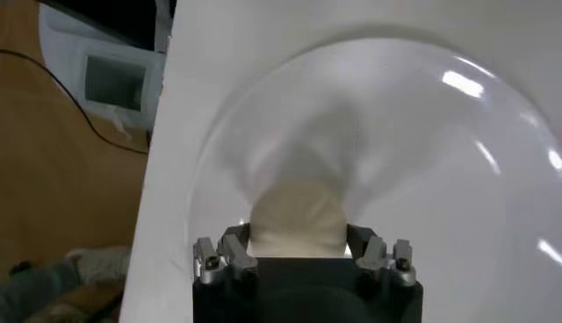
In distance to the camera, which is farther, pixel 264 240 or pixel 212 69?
pixel 212 69

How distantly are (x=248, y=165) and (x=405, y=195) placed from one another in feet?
0.460

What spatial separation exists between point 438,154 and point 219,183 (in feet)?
0.627

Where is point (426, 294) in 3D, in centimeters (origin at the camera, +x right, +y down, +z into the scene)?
(12.7, 11.8, 25.6)

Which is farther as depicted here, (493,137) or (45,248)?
(45,248)

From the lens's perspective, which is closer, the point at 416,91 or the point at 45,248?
the point at 416,91

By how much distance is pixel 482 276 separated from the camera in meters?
0.253

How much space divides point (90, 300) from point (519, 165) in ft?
4.049

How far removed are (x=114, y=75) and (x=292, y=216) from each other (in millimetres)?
783

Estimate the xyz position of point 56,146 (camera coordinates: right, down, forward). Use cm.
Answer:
(-82.5, -6.0, 103.2)

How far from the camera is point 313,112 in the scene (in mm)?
247

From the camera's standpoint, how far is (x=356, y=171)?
254mm

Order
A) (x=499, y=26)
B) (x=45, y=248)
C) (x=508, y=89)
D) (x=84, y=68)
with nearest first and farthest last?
1. (x=508, y=89)
2. (x=499, y=26)
3. (x=84, y=68)
4. (x=45, y=248)

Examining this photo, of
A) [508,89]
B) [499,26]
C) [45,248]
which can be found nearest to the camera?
[508,89]

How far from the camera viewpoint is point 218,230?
253mm

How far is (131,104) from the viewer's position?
796 mm

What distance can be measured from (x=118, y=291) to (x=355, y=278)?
1.118 m

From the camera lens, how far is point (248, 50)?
259 millimetres

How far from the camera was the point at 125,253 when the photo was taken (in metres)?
1.028

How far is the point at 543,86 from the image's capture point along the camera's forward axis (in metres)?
0.246

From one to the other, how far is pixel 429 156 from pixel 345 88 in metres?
0.095

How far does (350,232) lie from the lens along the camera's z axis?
220 mm

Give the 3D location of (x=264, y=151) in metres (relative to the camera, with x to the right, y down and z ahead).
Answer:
(-0.017, -0.010, 0.251)
